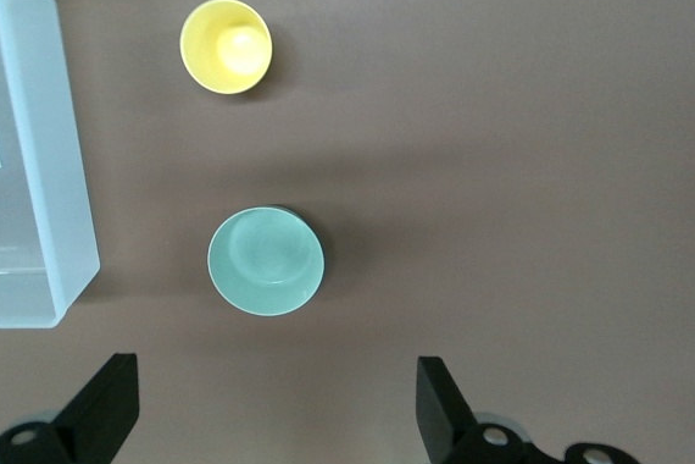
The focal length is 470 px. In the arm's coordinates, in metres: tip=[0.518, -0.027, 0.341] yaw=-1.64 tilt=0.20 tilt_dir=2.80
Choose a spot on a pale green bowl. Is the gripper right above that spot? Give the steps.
Pale green bowl: at (266, 259)
Spot straight below the gripper: (317, 152)
Gap right in the image: about -0.060 m
Gap up in the image: about -0.122 m
Image right, in the arm's axes = (cos(yaw), sin(yaw)) = (cos(-1.64), sin(-1.64)) = (-0.069, -0.998)
Image up, in the arm's axes = (-sin(yaw), cos(yaw)) = (0.998, -0.069)
Move = gap right * image right + gap up * image up = -0.060 * (-0.069, -0.998) + (-0.122) * (0.998, -0.069) = (-0.118, 0.068) m
New position = tip + move = (0.518, -0.027) + (-0.118, 0.068) = (0.400, 0.041) m
Length of the move = sqrt((-0.118)^2 + 0.068^2) = 0.136 m
Lined up (within 0.02 m)? 0.136 >= 0.02, so no
